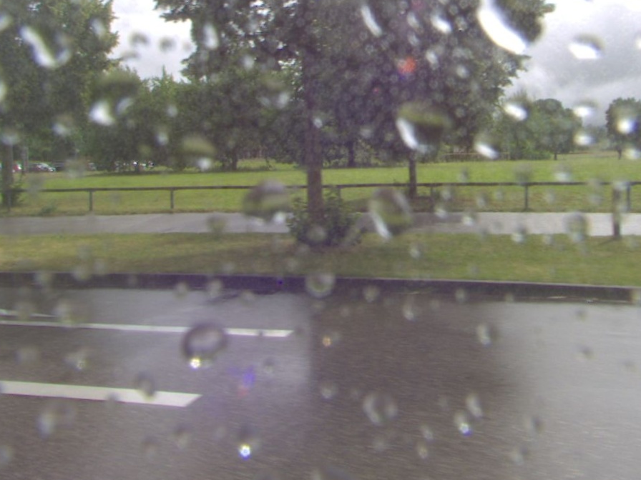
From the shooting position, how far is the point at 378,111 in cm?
1803

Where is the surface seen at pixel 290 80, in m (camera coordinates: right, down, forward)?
(-1.98, -10.34, 46.41)

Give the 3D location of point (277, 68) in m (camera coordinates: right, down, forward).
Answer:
(-0.79, -3.03, 12.71)

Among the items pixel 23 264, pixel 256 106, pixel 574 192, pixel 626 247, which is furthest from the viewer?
pixel 256 106

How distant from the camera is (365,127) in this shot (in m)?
18.0

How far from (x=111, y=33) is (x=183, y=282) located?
45.9 ft

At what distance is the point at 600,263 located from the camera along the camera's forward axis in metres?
9.79

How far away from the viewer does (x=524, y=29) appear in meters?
11.9

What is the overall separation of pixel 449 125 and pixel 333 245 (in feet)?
30.7

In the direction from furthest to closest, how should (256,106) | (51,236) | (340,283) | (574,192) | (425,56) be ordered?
(256,106), (574,192), (51,236), (425,56), (340,283)

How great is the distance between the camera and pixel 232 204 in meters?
19.6

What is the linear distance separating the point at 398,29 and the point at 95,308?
7.02 m

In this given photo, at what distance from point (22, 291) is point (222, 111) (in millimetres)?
43576

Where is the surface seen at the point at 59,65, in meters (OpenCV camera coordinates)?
(-9.14, -5.89, 24.19)

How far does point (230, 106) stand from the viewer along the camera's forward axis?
50.8 metres

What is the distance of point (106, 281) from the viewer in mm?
9463

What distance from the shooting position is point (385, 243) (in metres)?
11.9

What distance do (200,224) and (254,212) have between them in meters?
2.47

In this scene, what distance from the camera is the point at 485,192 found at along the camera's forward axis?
20.7m

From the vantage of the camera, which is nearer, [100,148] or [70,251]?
[70,251]

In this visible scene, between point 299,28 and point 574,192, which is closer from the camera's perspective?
point 299,28

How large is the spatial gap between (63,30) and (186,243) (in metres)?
10.7
